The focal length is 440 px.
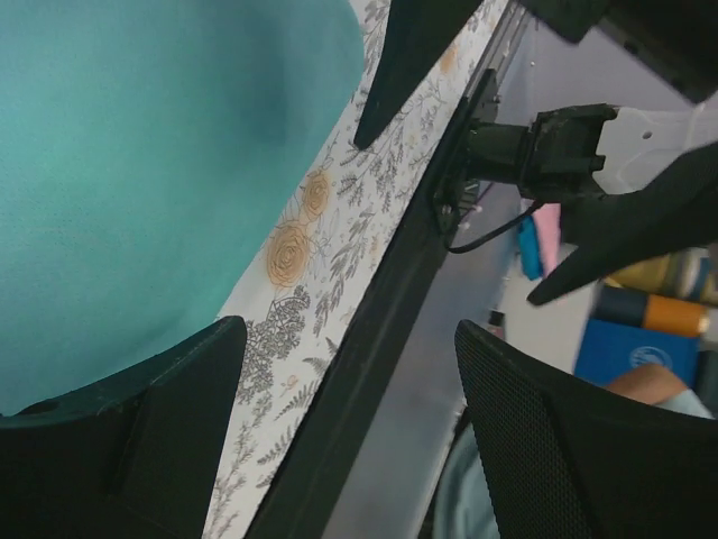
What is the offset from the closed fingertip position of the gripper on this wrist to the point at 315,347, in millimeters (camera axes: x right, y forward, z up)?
(-23, 168, -35)

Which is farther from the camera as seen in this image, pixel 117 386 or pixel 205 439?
pixel 205 439

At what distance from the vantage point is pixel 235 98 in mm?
171

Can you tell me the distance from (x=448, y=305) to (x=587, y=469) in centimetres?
53.3

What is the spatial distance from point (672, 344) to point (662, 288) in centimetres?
33.5

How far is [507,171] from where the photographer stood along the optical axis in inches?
17.90

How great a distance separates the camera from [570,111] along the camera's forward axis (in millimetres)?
407

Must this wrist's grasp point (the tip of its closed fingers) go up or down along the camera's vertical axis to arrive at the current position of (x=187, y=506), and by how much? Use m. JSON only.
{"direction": "down", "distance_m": 0.036}

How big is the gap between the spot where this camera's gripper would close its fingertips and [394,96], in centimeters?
8.4

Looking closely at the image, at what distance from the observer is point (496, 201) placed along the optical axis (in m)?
0.666

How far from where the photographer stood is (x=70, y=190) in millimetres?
128

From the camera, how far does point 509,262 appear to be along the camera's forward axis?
918mm

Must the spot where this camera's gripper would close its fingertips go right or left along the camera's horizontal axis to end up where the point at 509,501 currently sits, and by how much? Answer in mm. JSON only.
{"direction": "right", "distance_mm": 37}

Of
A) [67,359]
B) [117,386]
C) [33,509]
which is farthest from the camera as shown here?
[67,359]

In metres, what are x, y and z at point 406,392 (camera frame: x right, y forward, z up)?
(0.067, 0.524, -0.141)

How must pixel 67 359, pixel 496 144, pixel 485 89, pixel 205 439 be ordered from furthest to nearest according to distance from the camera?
pixel 485 89, pixel 496 144, pixel 67 359, pixel 205 439

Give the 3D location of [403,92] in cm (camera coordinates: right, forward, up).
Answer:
(2.0, 16.2, 6.7)

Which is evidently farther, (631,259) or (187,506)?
(631,259)

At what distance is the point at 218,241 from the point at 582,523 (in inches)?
5.91

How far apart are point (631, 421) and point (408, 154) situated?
13.23 inches

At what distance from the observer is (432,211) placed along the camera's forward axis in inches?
17.83

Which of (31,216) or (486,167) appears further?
(486,167)

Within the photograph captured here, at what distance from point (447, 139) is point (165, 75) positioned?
13.52 inches

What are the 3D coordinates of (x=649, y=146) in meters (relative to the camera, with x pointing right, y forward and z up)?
(0.246, 0.357, 0.104)

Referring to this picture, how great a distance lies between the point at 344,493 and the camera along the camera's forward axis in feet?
1.419

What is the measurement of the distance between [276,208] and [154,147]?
0.067 meters

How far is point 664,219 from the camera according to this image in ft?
0.395
